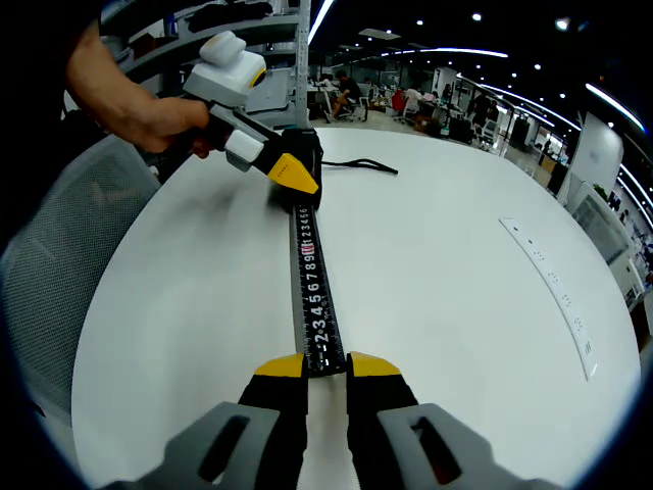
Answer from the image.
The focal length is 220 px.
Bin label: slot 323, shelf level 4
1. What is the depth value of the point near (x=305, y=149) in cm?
20.6 cm.
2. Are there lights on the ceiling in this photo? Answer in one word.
Yes
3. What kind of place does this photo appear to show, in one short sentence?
It appears to be a large open-plan office or workspace.
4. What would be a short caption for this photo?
Grippers handling a tape measure
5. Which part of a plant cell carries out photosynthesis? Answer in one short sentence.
Photosynthesis takes place in the chloroplasts.
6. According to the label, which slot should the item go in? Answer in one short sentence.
The item should go in slot 323.
